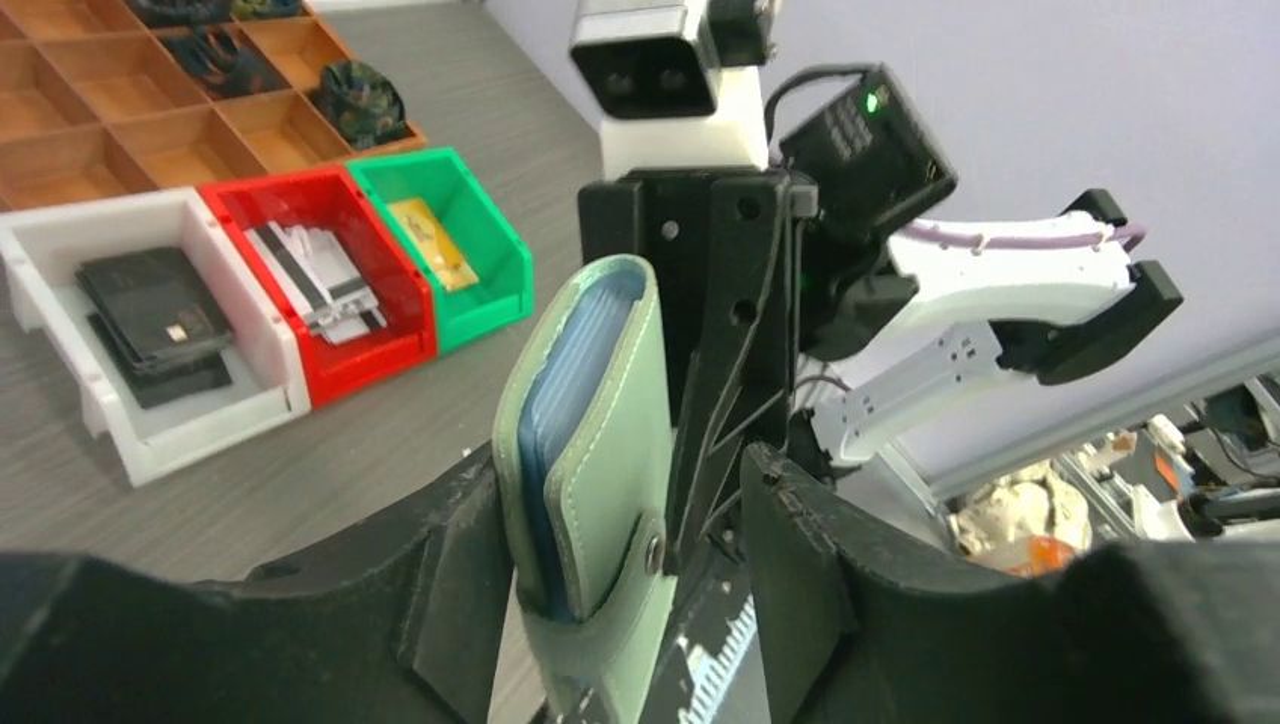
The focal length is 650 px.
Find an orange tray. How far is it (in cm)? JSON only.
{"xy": [118, 128], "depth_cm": 50.1}
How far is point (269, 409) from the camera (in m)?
0.470
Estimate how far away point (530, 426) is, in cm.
12.2
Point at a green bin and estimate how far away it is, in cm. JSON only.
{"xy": [424, 174], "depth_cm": 64.3}
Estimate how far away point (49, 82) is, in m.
0.497
